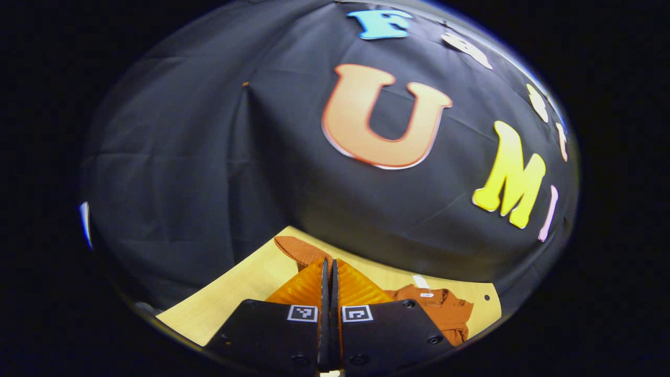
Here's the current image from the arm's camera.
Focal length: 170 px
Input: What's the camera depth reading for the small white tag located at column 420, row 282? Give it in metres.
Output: 0.437
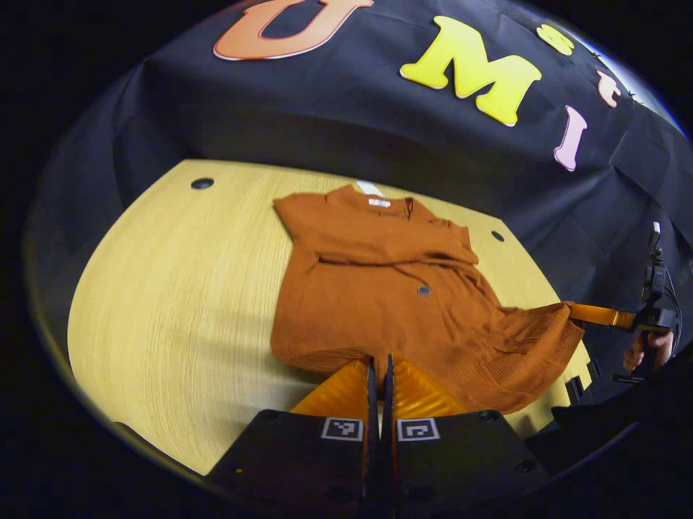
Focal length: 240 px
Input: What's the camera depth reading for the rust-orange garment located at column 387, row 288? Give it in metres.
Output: 0.345
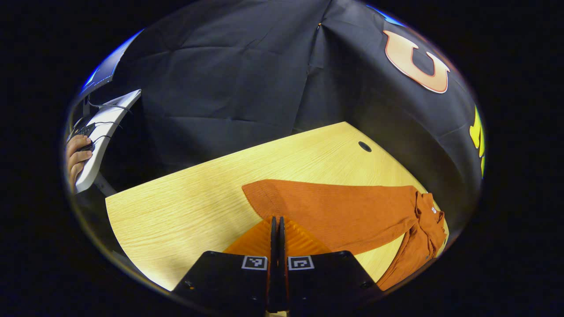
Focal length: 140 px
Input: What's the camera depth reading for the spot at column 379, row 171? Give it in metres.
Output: 0.310
